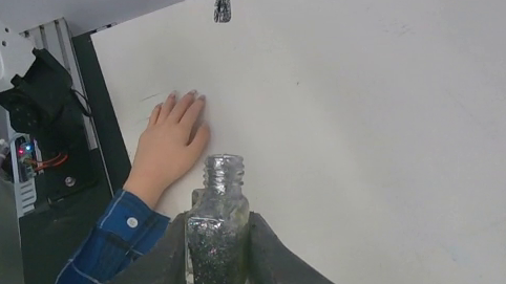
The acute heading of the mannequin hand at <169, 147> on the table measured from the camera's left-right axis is 83 deg.
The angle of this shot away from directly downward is 37 deg.
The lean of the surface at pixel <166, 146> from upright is 79 deg.
